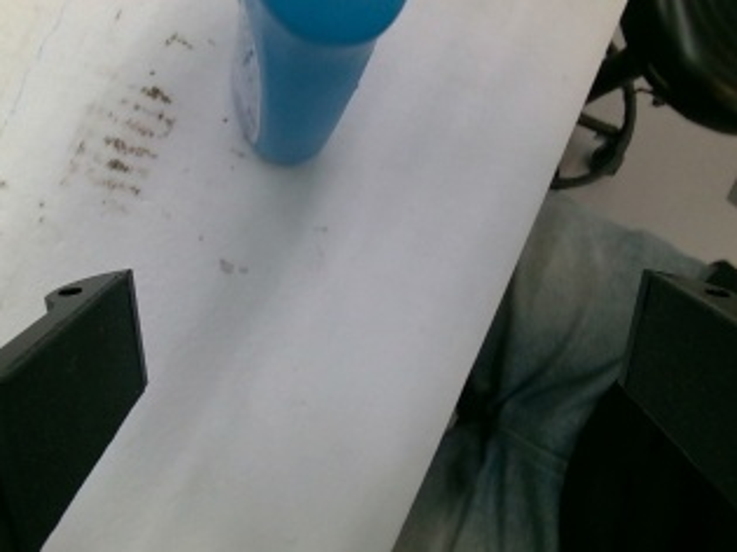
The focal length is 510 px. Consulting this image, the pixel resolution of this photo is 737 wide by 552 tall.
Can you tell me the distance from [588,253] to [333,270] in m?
0.233

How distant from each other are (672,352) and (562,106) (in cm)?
28.4

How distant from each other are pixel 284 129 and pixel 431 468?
0.329m

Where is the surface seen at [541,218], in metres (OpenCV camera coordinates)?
(0.142, -0.047, 0.430)

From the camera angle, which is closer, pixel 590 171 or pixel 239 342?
pixel 239 342

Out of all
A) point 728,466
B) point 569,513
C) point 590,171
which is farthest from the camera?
point 590,171

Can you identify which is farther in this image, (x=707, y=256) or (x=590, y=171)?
(x=707, y=256)

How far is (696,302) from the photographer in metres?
0.088

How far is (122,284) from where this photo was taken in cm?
9.2

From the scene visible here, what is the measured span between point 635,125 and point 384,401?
1069 mm

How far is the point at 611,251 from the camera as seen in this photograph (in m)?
0.427

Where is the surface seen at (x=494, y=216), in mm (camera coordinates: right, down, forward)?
(79, -38, 326)

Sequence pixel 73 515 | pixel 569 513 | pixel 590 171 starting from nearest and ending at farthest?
pixel 73 515 < pixel 569 513 < pixel 590 171

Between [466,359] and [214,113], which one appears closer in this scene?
[214,113]

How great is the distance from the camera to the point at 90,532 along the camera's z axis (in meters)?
0.263

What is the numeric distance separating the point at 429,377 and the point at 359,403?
0.046 m

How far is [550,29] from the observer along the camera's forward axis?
0.334 metres

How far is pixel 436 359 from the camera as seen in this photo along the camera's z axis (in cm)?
31.7

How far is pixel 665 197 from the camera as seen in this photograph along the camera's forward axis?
114.6cm

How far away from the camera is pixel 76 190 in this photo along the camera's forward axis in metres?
0.264

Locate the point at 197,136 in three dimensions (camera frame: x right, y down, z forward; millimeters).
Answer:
(-96, -78, 280)

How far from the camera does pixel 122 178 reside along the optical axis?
27.0cm

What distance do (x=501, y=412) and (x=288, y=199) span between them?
0.280 meters
